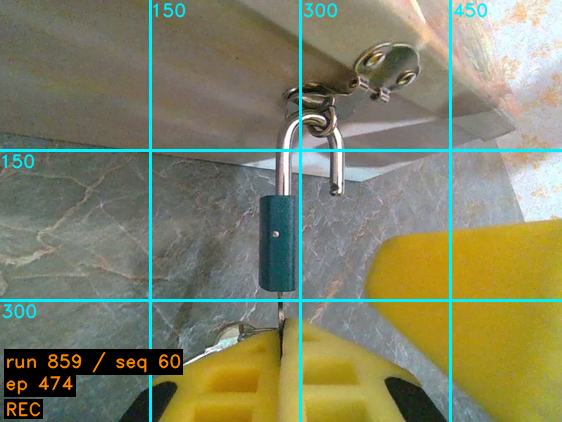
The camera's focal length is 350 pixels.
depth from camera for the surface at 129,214 10.7 centimeters
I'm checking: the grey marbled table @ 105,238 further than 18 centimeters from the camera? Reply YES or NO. NO
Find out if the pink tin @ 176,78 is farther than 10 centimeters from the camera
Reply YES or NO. NO
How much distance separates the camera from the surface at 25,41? 6.0 centimeters
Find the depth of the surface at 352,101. 8.9 centimeters
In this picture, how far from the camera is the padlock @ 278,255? 8.8 centimeters
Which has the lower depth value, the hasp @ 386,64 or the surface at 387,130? The hasp @ 386,64
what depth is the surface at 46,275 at 8.8 centimeters
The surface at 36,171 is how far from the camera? 9.2 centimeters
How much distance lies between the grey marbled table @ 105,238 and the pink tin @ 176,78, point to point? 5.2 centimeters
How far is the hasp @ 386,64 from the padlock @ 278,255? 5.2 centimeters
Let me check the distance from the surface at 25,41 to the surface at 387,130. 11.0 centimeters
